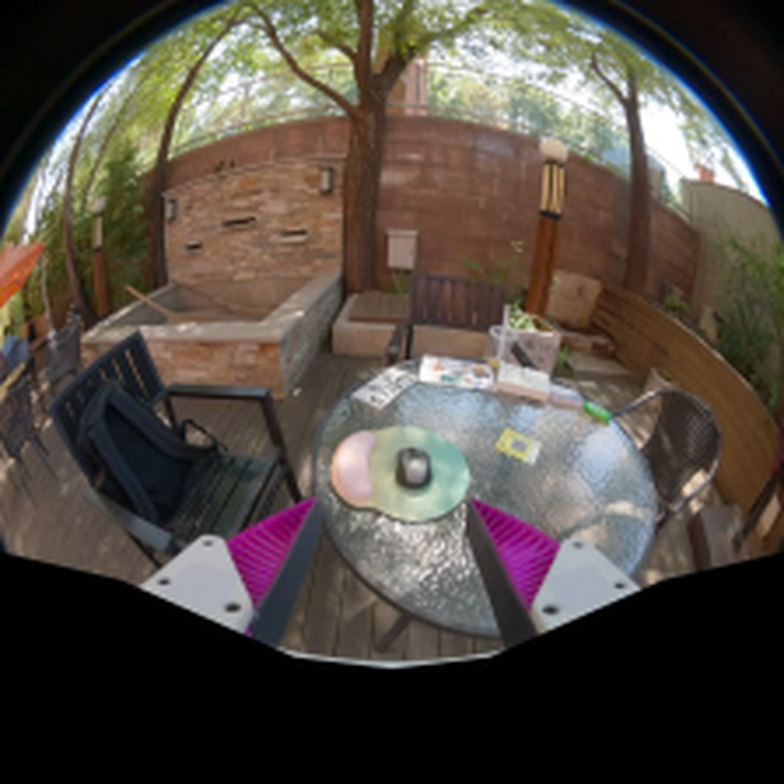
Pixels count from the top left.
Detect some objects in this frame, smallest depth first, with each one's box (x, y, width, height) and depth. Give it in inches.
- green round placemat: [371, 427, 98, 95]; 20.1 in
- yellow card: [497, 427, 42, 39]; 24.3 in
- black metal armchair: [49, 332, 252, 235]; 32.2 in
- black metal armchair: [385, 273, 119, 91]; 57.8 in
- wooden lamp post: [525, 136, 42, 179]; 62.1 in
- wooden bench: [350, 290, 60, 32]; 112.4 in

